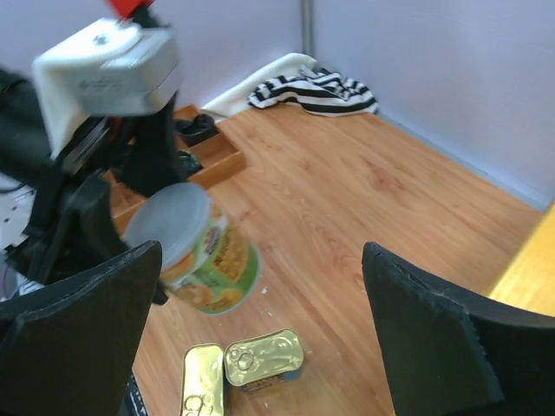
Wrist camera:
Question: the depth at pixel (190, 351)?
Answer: 45.1 cm

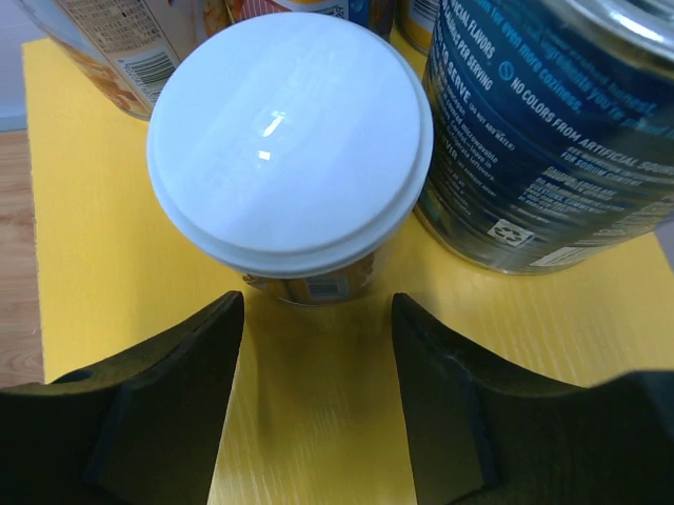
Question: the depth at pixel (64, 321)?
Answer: 15.9 cm

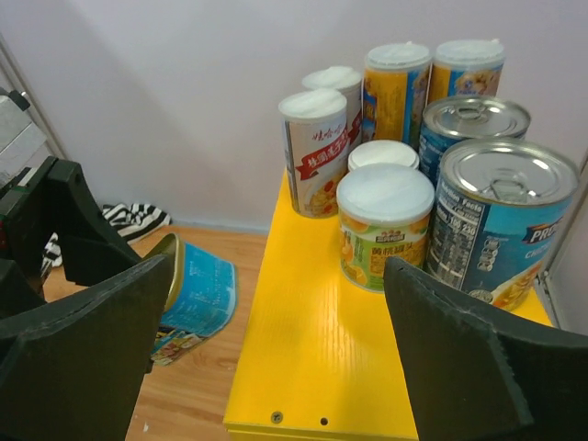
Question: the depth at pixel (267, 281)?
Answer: 33.3 cm

